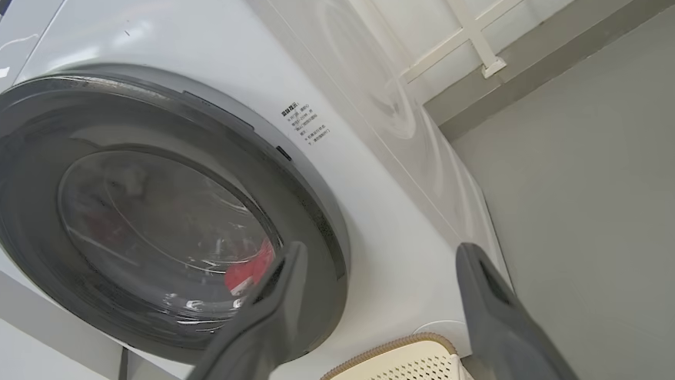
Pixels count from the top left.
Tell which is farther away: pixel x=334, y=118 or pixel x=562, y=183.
Pixel x=562, y=183.
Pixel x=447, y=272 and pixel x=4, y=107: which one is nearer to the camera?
Pixel x=4, y=107.
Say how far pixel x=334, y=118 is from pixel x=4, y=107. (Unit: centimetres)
~31.6 centimetres.
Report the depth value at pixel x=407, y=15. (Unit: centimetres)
~105.5 centimetres.
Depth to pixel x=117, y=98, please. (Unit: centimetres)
~35.1 centimetres.
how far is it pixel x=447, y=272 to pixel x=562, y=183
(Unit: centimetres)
~38.3 centimetres.
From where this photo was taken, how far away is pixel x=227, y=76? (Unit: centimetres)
~36.9 centimetres.
